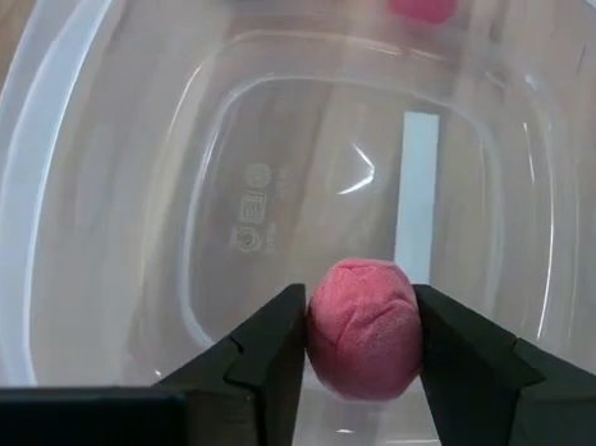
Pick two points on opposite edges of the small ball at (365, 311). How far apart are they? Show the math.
True size ~ 3.1 cm
Endpoints: (365, 260), (365, 400)
Size in pixels = 400 - 260 = 140 px
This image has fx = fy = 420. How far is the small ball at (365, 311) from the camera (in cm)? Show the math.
Distance from the camera = focal length * true size / size in pixels = 420 * 3.1 / 140 = 9.3 cm
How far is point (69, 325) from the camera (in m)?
0.14
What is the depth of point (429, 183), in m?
0.15
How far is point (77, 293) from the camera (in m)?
0.14
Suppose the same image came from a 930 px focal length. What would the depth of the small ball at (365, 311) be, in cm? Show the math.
Distance from the camera = focal length * true size / size in pixels = 930 * 3.1 / 140 = 20.6 cm
